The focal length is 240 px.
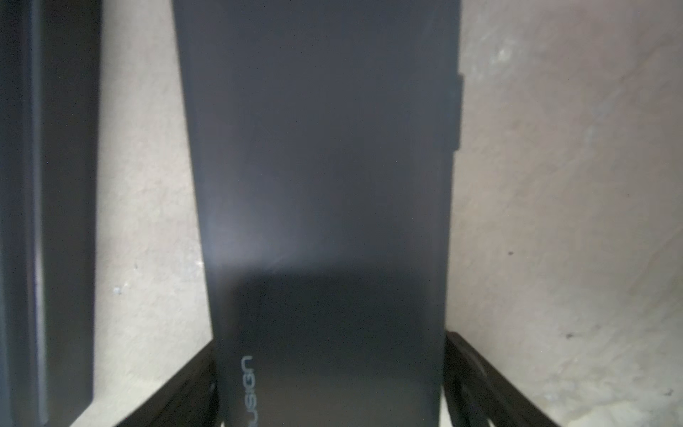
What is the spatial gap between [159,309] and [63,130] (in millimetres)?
67

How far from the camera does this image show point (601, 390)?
0.325 ft

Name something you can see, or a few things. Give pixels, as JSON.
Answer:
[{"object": "inner black case", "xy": [48, 185]}, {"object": "outer black case", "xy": [317, 147]}]

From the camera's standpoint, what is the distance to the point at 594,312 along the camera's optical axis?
94 mm

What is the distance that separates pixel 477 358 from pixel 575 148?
0.076 meters

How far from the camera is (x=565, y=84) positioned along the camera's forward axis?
0.265 ft

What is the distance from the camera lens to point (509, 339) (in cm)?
9.7

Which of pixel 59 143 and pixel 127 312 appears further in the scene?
pixel 127 312

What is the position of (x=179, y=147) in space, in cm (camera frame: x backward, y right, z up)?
(-8.8, -5.8, 2.2)

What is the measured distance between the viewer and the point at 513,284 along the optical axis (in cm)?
9.3

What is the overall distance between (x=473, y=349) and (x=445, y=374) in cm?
1.5

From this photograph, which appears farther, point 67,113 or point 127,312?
point 127,312

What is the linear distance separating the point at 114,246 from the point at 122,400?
6.7 centimetres

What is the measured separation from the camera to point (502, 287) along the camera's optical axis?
0.305 ft

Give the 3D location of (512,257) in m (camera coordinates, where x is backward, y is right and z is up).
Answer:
(-0.091, 0.066, -0.016)

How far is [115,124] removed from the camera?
8.7 cm

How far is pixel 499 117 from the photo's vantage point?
83mm
